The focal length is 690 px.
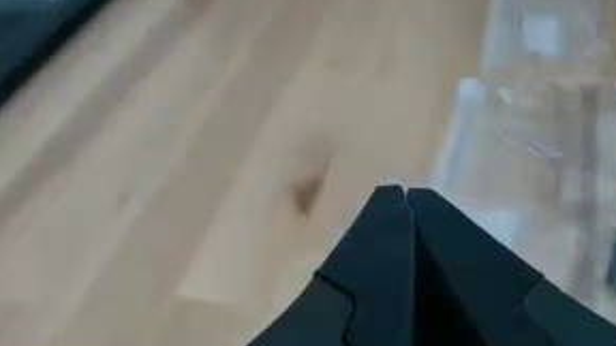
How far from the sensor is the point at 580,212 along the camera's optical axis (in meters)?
0.318

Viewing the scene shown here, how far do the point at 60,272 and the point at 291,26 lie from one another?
230 millimetres

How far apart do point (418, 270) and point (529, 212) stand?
25.5 cm

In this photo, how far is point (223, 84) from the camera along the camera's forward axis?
441 millimetres

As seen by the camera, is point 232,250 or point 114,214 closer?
point 232,250

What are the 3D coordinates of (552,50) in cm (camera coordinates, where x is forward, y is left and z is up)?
(41.5, -15.2, 7.6)

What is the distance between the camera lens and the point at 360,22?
473 millimetres

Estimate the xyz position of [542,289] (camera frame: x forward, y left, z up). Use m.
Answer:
(0.072, -0.024, -0.012)

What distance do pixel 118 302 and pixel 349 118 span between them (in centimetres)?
15.8

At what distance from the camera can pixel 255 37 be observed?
1.570 ft

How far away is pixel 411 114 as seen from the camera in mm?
390

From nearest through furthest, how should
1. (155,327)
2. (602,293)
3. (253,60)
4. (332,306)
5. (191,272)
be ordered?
(332,306), (602,293), (155,327), (191,272), (253,60)

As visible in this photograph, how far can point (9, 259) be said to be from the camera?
0.354 meters

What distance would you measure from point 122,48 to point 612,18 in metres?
0.334

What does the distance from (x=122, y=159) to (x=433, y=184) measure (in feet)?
0.578

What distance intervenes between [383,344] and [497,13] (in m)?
0.428

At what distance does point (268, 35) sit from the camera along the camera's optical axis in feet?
1.560

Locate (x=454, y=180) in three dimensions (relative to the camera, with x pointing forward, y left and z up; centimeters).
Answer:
(34.6, -7.4, -0.3)

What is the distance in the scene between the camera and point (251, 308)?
308mm

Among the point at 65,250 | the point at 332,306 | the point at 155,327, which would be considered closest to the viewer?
the point at 332,306

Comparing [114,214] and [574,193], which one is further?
[114,214]

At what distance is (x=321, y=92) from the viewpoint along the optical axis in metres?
0.417
